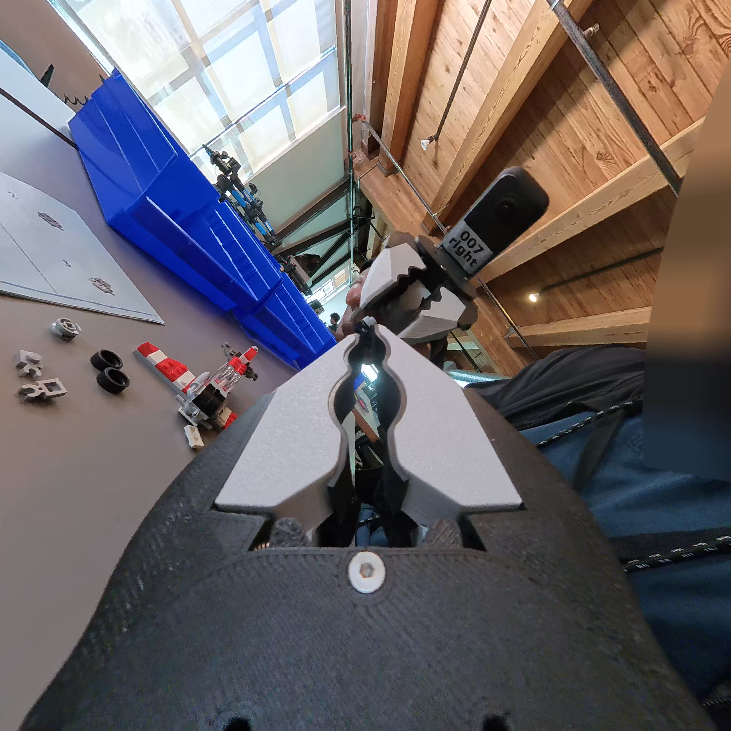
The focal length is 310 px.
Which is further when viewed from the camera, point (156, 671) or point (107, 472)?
point (107, 472)

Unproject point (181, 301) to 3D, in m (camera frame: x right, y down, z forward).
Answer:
(-0.212, -0.074, 0.354)

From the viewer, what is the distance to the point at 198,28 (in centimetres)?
242.1

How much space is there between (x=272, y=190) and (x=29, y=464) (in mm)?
5368

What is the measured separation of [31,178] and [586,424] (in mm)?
528

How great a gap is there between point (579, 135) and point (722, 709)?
3499 millimetres

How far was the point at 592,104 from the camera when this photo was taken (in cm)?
229.9

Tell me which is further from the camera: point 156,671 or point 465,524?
point 465,524

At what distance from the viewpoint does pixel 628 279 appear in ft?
9.815

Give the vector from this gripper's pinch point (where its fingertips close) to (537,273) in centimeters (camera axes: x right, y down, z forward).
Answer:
(226.0, -118.5, 387.1)

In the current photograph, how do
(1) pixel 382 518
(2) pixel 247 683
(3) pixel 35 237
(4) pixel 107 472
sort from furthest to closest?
1. (1) pixel 382 518
2. (3) pixel 35 237
3. (4) pixel 107 472
4. (2) pixel 247 683

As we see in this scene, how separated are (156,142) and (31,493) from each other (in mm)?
377

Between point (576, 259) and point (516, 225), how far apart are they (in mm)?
3956

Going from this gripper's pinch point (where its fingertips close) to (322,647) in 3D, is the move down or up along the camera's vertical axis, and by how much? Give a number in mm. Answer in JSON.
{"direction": "down", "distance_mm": 55}

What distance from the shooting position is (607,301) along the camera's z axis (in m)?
3.364

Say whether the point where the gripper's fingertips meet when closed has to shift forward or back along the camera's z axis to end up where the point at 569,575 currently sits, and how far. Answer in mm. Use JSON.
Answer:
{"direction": "back", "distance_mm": 99}

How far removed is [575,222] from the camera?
2695 millimetres

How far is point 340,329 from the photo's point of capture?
1.011ft

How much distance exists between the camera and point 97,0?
1963 mm

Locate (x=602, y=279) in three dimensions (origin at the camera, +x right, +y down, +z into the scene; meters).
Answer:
(2.512, -0.909, 3.246)

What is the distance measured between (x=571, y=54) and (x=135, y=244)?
3314 mm

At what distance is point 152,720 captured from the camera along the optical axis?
0.122 ft

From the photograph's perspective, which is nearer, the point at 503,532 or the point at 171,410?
the point at 503,532

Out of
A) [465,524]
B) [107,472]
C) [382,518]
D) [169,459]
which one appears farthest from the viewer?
[382,518]

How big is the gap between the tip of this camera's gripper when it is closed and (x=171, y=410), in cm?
14.9

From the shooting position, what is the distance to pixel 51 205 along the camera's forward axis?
0.806 ft

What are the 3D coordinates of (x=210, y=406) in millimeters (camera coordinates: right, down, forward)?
(-108, 28, 214)
